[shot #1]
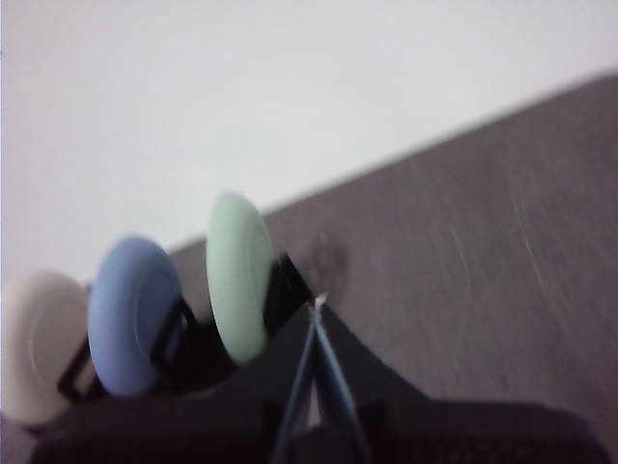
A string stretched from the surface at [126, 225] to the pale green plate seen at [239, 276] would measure 57.9 cm.
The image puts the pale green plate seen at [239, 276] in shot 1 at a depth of 41.1 cm.
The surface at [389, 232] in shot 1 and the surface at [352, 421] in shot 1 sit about 55.0 cm from each other.
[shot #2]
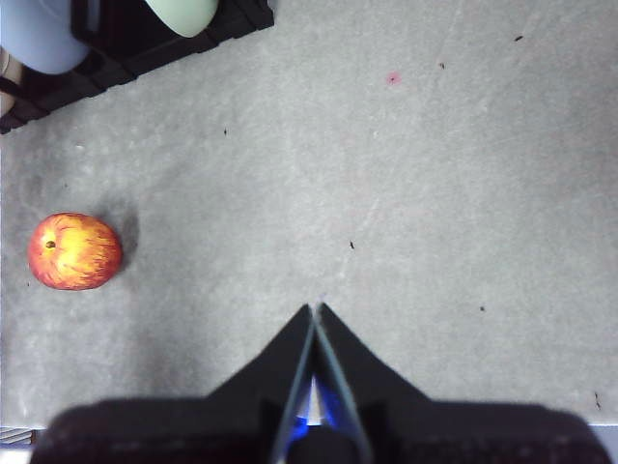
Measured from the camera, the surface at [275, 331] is 35.5 cm away.
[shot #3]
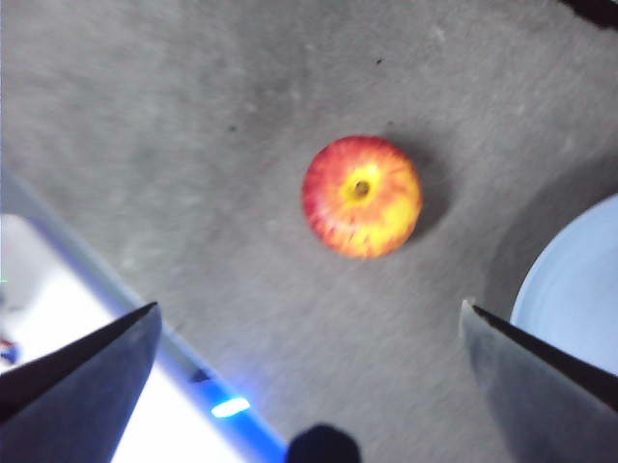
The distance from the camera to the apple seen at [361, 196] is 24.1 cm.
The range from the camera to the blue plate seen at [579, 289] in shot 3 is 26.0 cm.
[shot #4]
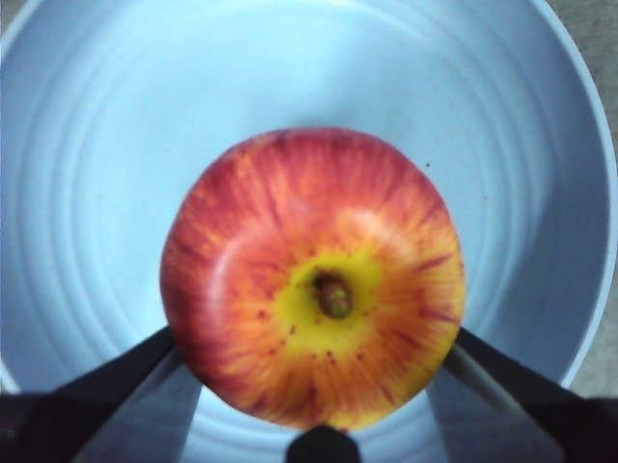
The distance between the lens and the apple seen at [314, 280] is 8.3 cm.
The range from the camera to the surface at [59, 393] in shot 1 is 53.8 cm.
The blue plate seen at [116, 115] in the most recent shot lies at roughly 15.3 cm from the camera.
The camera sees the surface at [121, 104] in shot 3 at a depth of 36.8 cm.
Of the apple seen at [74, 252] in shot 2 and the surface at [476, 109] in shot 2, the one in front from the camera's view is the surface at [476, 109] in shot 2.
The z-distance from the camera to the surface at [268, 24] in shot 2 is 38.8 cm.
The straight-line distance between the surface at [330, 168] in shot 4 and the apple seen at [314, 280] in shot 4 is 2.1 cm.
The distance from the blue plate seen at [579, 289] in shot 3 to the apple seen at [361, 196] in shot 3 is 14.3 cm.
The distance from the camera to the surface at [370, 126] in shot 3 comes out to 30.8 cm.
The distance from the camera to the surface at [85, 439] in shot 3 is 9.2 cm.
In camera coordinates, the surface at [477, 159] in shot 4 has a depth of 15.4 cm.
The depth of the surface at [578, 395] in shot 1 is 33.4 cm.
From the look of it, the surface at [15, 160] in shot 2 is 53.1 cm from the camera.
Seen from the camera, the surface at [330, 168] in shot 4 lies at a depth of 8.1 cm.
